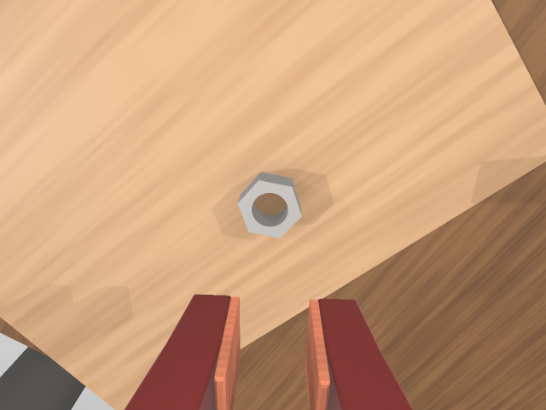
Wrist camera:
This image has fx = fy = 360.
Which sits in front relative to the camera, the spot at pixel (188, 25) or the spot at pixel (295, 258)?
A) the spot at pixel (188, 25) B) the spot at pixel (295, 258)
A) the spot at pixel (188, 25)
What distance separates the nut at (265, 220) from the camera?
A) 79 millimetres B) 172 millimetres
B) 172 millimetres
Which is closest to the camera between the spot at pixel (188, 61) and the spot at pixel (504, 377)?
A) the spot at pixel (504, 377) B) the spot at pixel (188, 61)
B) the spot at pixel (188, 61)
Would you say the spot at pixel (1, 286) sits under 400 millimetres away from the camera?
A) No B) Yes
B) Yes
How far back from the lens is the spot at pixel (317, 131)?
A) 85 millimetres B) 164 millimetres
B) 164 millimetres
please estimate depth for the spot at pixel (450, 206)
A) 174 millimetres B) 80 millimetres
A) 174 millimetres
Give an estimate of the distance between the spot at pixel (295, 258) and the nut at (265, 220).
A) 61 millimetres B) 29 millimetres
B) 29 millimetres
